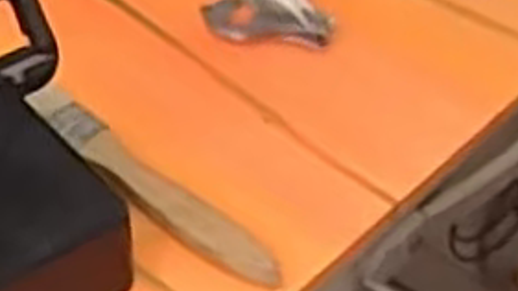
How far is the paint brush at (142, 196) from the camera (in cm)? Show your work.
Edge pixels: (31, 96), (279, 286)
Physical size parallel to the image plane ≈ 11.6 cm
Size in pixels = sqrt((279 - 31)^2 + (286 - 96)^2) = 312 px
Focal length ≈ 1300 px
Distance from the camera = focal length * physical size / size in pixels = 1300 * 11.6 / 312 = 48.3 cm
